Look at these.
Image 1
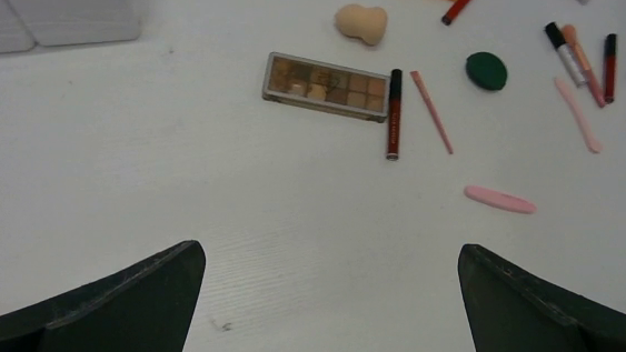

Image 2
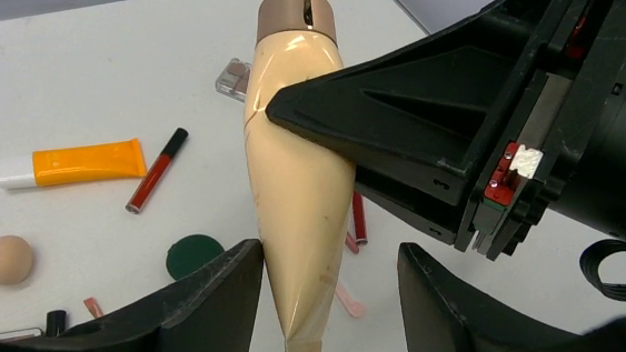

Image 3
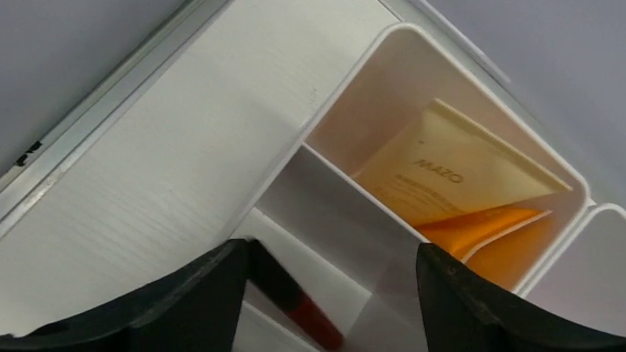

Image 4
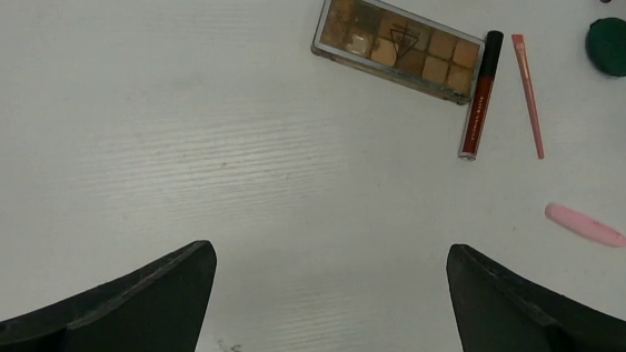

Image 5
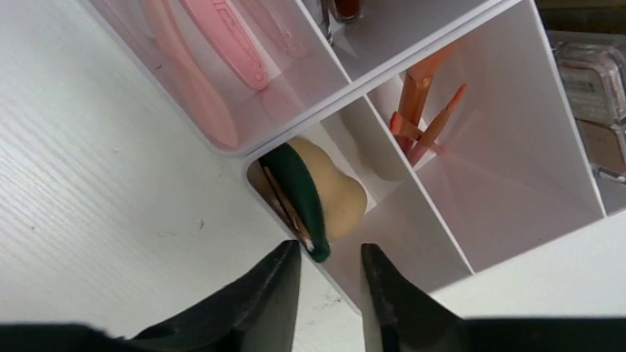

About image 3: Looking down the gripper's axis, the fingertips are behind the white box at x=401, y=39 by 4.7 centimeters.
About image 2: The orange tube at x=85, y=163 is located 34.6 centimeters from the end effector's fingertips.
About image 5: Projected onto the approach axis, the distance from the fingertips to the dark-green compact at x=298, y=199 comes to 1.8 centimeters.
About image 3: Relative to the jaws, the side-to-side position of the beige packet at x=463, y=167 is 4.3 centimeters to the right.
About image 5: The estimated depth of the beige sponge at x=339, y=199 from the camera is 20.8 centimeters.
